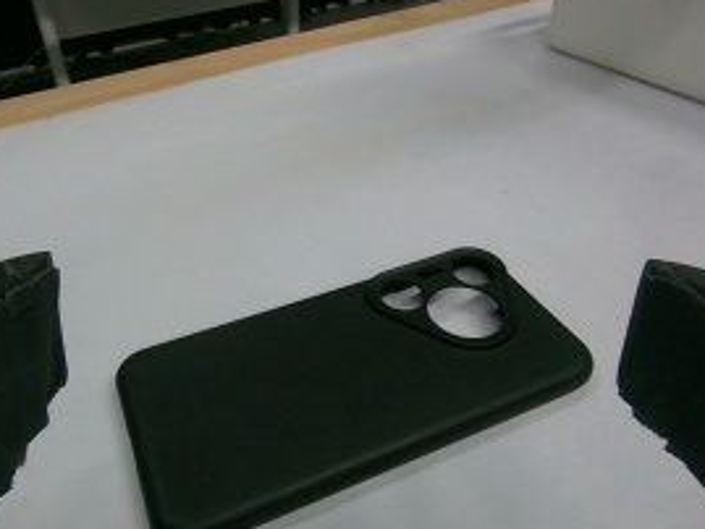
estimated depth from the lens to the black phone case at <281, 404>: 19.3 centimetres
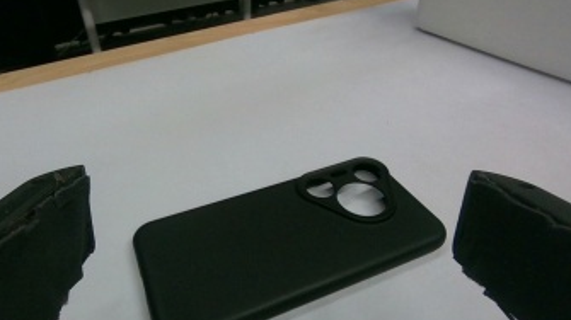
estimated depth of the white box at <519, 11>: 35.2 centimetres
